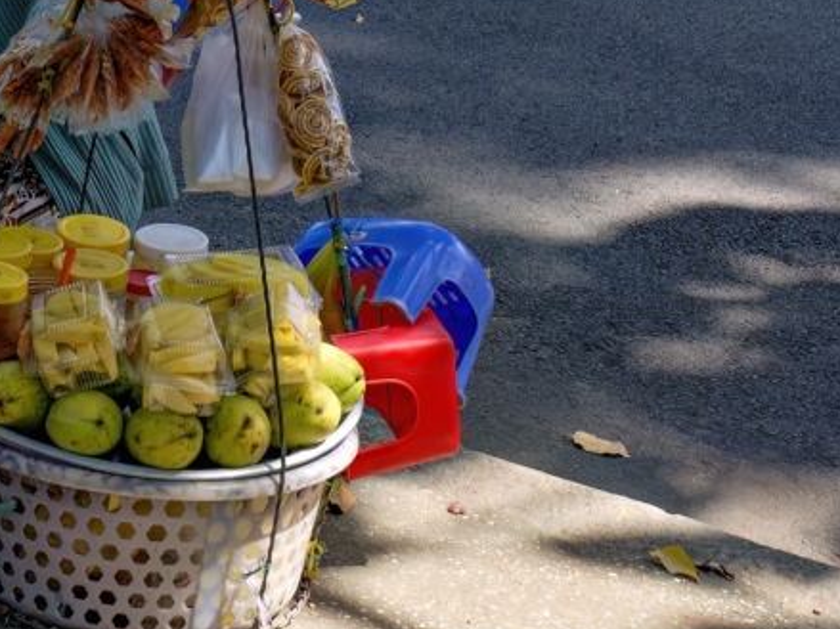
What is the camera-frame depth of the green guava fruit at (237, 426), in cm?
313.5
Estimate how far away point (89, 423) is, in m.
3.137
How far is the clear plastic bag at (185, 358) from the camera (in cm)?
315.4
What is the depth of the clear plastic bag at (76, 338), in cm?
318.9
